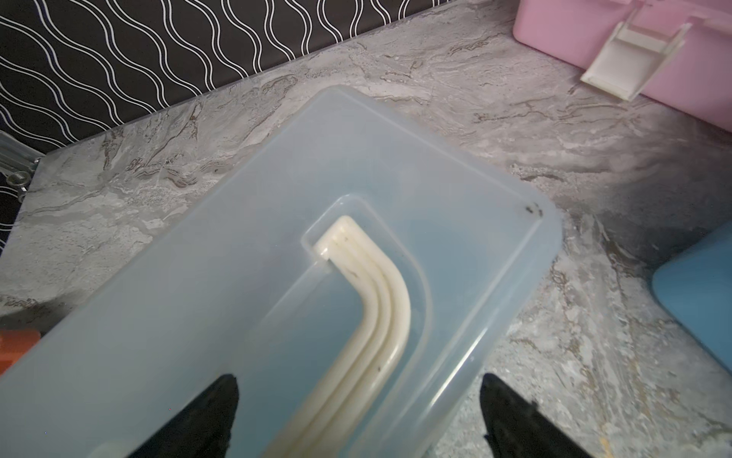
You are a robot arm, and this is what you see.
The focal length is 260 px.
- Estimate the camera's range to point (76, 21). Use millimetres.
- Looks like 308 millimetres.
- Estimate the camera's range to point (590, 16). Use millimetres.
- Looks like 250 millimetres.
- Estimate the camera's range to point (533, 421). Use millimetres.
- Looks like 67 millimetres.
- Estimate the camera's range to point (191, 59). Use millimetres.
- Looks like 366 millimetres.
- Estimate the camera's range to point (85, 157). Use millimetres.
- Looks like 352 millimetres.
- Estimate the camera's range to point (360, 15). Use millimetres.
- Looks like 374 millimetres.
